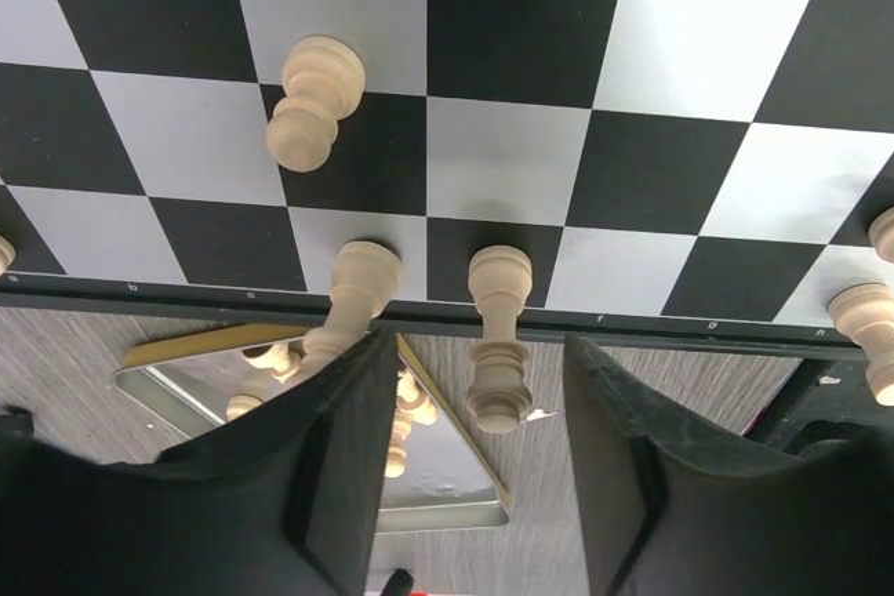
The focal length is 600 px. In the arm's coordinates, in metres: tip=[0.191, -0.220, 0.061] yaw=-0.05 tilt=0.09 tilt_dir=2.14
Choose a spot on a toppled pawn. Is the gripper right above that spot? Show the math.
Toppled pawn: pixel (864, 306)
Where the gripper would land: (475, 339)
Gap right in the picture ≈ 0.109 m
Gap up in the picture ≈ -0.008 m, after correcting for the viewing angle (in raw pixels, the point is above the landing spot)
Picture right, in the arm's axes = (cos(yaw), sin(yaw)) = (cos(-0.05), sin(-0.05)) = (0.999, -0.050)
Picture up, in the arm's axes = (-sin(yaw), cos(yaw)) = (0.050, 0.999)
Move = gap right · picture right + gap up · picture up = 0.109 · (0.999, -0.050) + (-0.008) · (0.050, 0.999) = (0.108, -0.013) m
Target = tip + move = (0.191, -0.220) + (0.108, -0.013) = (0.299, -0.233) m
Length of the move = √(0.108² + (-0.013)²) = 0.109 m
Lined up (within 0.02 m)? 0.109 ≥ 0.02, so no
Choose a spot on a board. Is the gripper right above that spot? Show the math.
Board: pixel (657, 106)
Where the gripper would land: (475, 339)
Gap right in the picture ≈ 0.037 m
Gap up in the picture ≈ 0.052 m
Picture right, in the arm's axes = (cos(yaw), sin(yaw)) = (cos(-0.05), sin(-0.05)) = (0.999, -0.050)
Picture up, in the arm's axes = (-sin(yaw), cos(yaw)) = (0.050, 0.999)
Move = gap right · picture right + gap up · picture up = 0.037 · (0.999, -0.050) + 0.052 · (0.050, 0.999) = (0.040, 0.050) m
Target = tip + move = (0.191, -0.220) + (0.040, 0.050) = (0.231, -0.170) m
Length of the move = √(0.040² + 0.050²) = 0.064 m
Lined up (within 0.02 m)? 0.064 ≥ 0.02, so no
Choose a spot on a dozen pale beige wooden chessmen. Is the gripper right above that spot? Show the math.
Dozen pale beige wooden chessmen: pixel (323, 72)
Where the gripper would land: (475, 339)
Gap right in the picture ≈ -0.030 m
Gap up in the picture ≈ 0.064 m
Picture right, in the arm's axes = (cos(yaw), sin(yaw)) = (cos(-0.05), sin(-0.05)) = (0.999, -0.050)
Picture up, in the arm's axes = (-sin(yaw), cos(yaw)) = (0.050, 0.999)
Move = gap right · picture right + gap up · picture up = -0.030 · (0.999, -0.050) + 0.064 · (0.050, 0.999) = (-0.027, 0.065) m
Target = tip + move = (0.191, -0.220) + (-0.027, 0.065) = (0.164, -0.155) m
Length of the move = √((-0.027)² + 0.065²) = 0.070 m
Lined up (within 0.02 m)? 0.070 ≥ 0.02, so no
